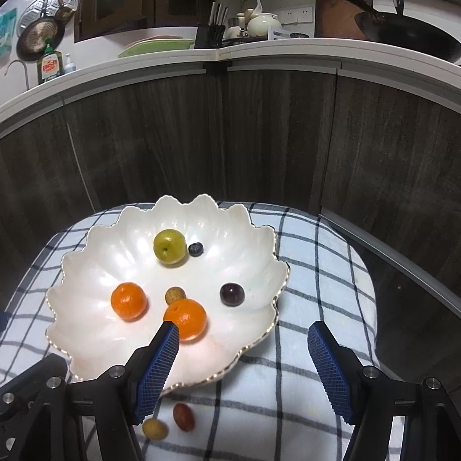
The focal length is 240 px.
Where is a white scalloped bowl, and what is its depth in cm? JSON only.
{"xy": [86, 331], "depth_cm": 22.6}
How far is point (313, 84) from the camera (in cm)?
36.6
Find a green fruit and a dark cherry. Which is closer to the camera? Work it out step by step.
Green fruit: pixel (168, 243), depth ~ 29.9 cm
Dark cherry: pixel (232, 293), depth ~ 26.3 cm
Compare the depths: 26.3 < 29.9
Answer: dark cherry
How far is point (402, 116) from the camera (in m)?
0.27
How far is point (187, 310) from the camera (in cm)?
22.8
